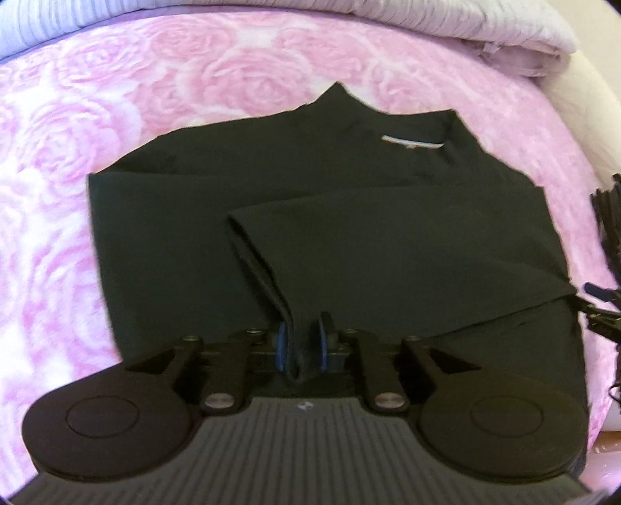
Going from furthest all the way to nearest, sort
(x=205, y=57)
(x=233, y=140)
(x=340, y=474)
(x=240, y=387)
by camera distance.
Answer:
(x=205, y=57) > (x=233, y=140) > (x=240, y=387) > (x=340, y=474)

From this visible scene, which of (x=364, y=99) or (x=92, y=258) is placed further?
(x=364, y=99)

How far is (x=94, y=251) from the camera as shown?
5.83 inches

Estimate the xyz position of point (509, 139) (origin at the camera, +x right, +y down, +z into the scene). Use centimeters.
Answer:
(34.6, -18.3, 37.2)

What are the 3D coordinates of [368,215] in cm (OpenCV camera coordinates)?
(4.3, -2.2, 19.7)

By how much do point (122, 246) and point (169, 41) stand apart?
0.825 ft

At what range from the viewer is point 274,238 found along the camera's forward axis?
0.559 ft

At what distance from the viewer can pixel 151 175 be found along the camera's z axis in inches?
6.58

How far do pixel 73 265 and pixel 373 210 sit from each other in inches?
8.36

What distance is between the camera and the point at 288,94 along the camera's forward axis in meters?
0.250

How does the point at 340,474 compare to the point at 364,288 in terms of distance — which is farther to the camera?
the point at 364,288

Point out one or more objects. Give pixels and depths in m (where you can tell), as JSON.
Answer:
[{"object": "black shirt", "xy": [163, 217], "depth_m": 0.161}, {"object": "pink rose-patterned bedspread", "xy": [51, 186]}]

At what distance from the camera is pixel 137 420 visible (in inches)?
1.83

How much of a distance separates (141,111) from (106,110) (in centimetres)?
3.6

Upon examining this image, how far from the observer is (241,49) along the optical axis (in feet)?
0.846

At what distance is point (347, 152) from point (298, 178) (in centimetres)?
5.5

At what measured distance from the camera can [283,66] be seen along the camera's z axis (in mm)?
264

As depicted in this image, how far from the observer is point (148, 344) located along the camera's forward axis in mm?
134
